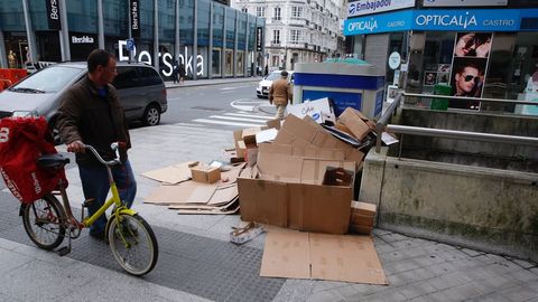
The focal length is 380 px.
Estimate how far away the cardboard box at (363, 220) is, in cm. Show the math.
Edge pixels: (363, 202), (363, 234)
Real size: about 36.3 cm
Size in pixels = 234 - 202 = 32 px
Distance = focal length * real size / size in pixels = 380 * 36.3 / 32 = 431.1 cm
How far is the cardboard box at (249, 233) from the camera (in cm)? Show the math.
Edge pixels: (229, 241), (262, 224)
Real size: about 40.8 cm
Size in pixels = sqrt((262 - 229)^2 + (241 - 224)^2) = 37 px
Distance = focal length * real size / size in pixels = 380 * 40.8 / 37 = 419.0 cm
